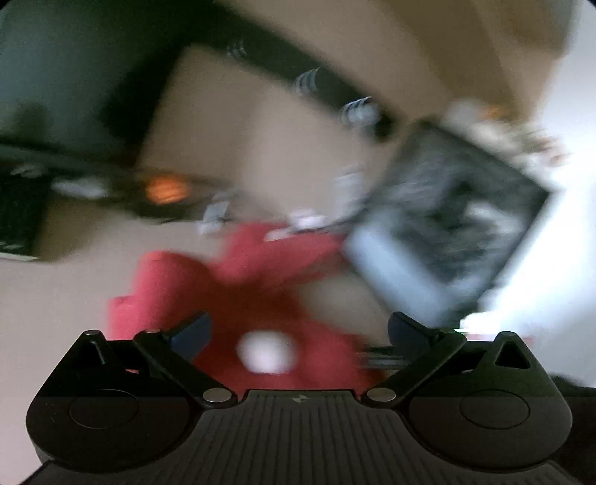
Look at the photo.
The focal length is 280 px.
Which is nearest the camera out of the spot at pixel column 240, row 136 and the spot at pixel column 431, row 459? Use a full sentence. Comparing the spot at pixel column 240, row 136 and the spot at pixel column 431, row 459, the smaller distance from the camera belongs to the spot at pixel column 431, row 459.
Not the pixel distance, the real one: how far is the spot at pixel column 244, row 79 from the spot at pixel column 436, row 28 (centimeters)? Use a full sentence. distance from the spot at pixel column 244, row 79 to the spot at pixel column 436, row 28 is roughly 42.3 centimetres
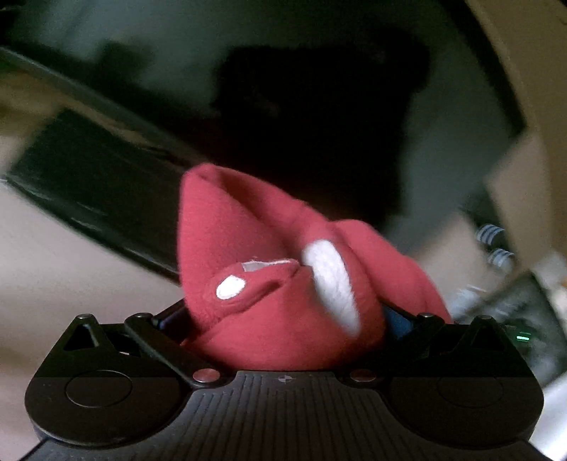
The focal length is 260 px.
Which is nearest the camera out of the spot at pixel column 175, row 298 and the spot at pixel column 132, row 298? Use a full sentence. Comparing the spot at pixel column 175, row 298 and the spot at pixel column 132, row 298, the smaller distance from the camera belongs to the spot at pixel column 132, row 298.
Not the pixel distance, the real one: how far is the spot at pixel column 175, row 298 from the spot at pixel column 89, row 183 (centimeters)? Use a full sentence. distance from the spot at pixel column 175, row 298 to the spot at pixel column 89, row 183 is roughly 14.8 centimetres
